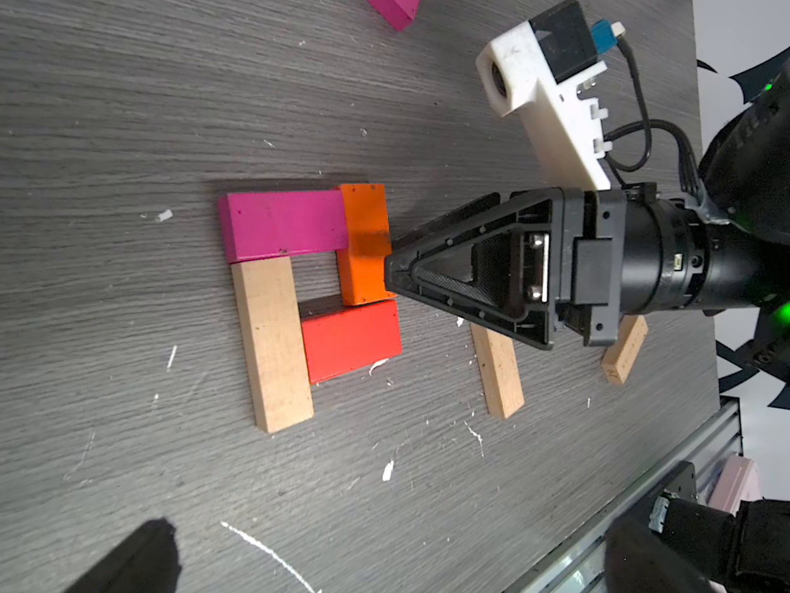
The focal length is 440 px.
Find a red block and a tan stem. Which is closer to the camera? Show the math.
Red block: at (349, 336), depth ≈ 23.2 cm
Tan stem: at (273, 340), depth ≈ 20.5 cm
Compare the depths: 20.5 < 23.2
Closer: tan stem
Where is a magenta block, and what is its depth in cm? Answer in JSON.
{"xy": [283, 224], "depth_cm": 20.9}
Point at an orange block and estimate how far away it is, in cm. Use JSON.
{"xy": [365, 244], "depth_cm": 23.9}
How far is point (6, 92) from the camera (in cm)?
16.0
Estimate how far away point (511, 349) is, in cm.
31.5
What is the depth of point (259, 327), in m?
0.202
